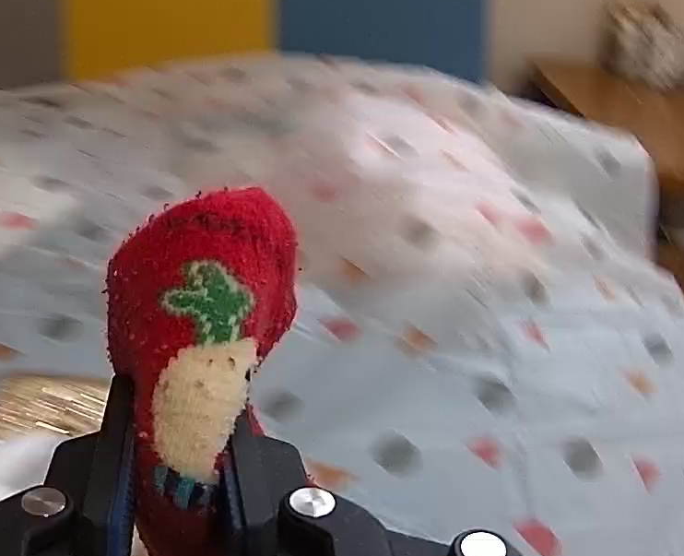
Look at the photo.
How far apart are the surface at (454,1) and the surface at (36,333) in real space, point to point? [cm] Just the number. 83.0
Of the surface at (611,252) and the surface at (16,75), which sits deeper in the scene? surface at (16,75)
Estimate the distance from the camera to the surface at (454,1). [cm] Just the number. 88.4
